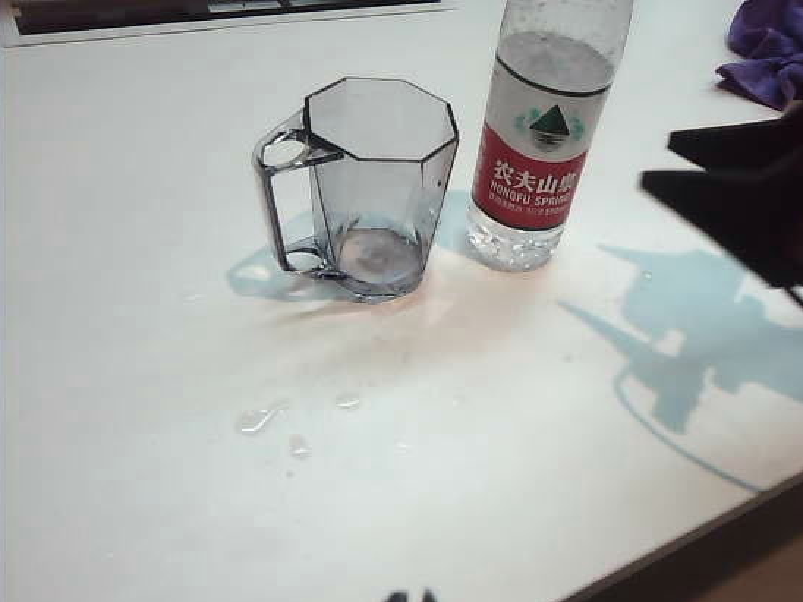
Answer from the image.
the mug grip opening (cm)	10
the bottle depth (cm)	35
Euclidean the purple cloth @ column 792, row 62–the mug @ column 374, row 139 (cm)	48
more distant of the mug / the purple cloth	purple cloth
